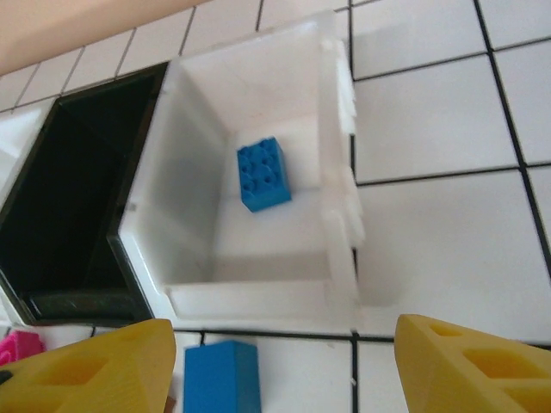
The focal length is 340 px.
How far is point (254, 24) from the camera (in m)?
0.371
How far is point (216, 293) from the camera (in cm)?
18.4
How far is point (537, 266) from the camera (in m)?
0.174
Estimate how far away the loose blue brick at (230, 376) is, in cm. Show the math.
Physical size ≈ 4.2 cm
Edges: (184, 376), (259, 376)
Apparent size = 259 - 184 = 75 px
Depth = focal length × physical size / apparent size = 340 × 4.2 / 75 = 19.0 cm
